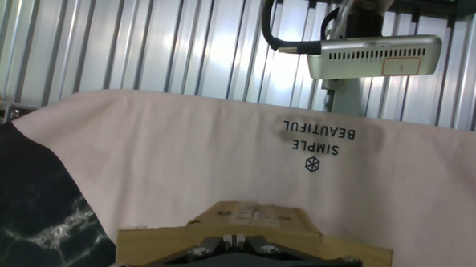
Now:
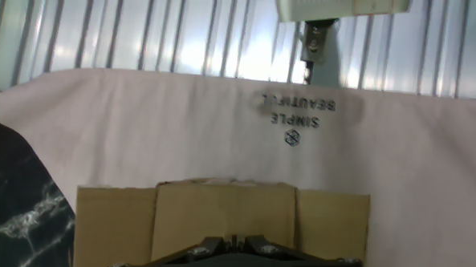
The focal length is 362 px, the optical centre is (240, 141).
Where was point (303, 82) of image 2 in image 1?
[324, 108]
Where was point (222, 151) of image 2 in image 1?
[244, 174]
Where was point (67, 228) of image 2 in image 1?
[95, 242]
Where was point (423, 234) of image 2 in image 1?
[436, 262]
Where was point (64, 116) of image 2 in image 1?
[94, 135]
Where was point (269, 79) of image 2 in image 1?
[290, 105]
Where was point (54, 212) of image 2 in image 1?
[83, 225]
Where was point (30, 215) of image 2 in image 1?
[60, 227]
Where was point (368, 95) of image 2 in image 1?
[387, 125]
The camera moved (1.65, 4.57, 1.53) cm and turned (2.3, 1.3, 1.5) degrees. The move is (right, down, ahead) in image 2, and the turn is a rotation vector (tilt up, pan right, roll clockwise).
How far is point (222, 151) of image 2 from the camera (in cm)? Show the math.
Same point in image 1: (244, 174)
Lens distortion: small
Corrected for the turn = (244, 174) rotated by (-2.3, -1.3, -1.5) degrees = (237, 189)
Shift in y = 189 − 151 = 38 px
Pixels from centre = 189 − 141 = 48 px
Depth = (focal length × move down − pixels from centre × move ahead) / shift = (362 × 4.57 − 48 × 1.53) / 38 = (1654.34 − 73.44) / 38 = 1580.9 / 38 = 41.6 cm
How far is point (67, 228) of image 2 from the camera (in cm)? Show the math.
Same point in image 1: (95, 242)
Lens distortion: small
Corrected for the turn = (95, 242) rotated by (-2.3, -1.3, -1.5) degrees = (86, 263)
Shift in y = 263 − 228 = 35 px
Pixels from centre = 263 − 141 = 122 px
Depth = (focal length × move down − pixels from centre × move ahead) / shift = (362 × 4.57 − 122 × 1.53) / 35 = (1654.34 − 186.66) / 35 = 1467.68 / 35 = 41.9 cm
